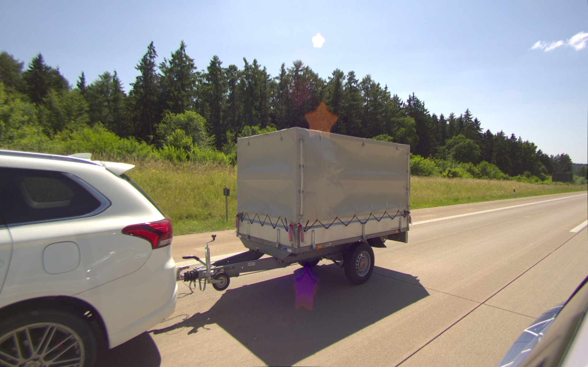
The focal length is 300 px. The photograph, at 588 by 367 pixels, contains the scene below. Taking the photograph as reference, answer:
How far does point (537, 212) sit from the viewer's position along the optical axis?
14.3 m

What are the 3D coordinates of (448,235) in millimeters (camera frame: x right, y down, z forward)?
(4344, 1450, 8316)

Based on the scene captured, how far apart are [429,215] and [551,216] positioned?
511cm

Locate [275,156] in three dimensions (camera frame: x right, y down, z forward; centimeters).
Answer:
(-24, -36, 479)

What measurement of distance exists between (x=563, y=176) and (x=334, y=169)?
282 ft

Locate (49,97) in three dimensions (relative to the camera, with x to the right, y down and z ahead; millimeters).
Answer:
(-27917, -9189, 35251)

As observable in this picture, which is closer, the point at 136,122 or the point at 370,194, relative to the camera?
the point at 370,194

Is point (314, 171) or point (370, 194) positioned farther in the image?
point (370, 194)

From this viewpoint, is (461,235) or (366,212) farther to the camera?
(461,235)

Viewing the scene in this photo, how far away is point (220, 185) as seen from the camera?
9.65ft

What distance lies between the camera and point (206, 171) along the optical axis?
2891 mm

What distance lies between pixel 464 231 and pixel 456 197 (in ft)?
54.7

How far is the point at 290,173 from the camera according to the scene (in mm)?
4450

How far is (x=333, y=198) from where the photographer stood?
3.84m

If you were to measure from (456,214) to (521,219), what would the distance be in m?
2.28

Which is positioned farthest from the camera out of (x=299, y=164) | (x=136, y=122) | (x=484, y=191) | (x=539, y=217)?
(x=136, y=122)

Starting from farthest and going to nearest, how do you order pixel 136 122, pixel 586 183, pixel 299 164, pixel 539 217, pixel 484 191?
1. pixel 586 183
2. pixel 136 122
3. pixel 484 191
4. pixel 539 217
5. pixel 299 164

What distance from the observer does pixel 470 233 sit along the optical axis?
8.62 m

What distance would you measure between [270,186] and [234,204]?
1893mm

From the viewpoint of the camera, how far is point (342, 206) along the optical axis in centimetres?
394

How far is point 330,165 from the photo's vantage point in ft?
12.6

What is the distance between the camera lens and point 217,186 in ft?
9.57

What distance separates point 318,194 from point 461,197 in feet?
76.2
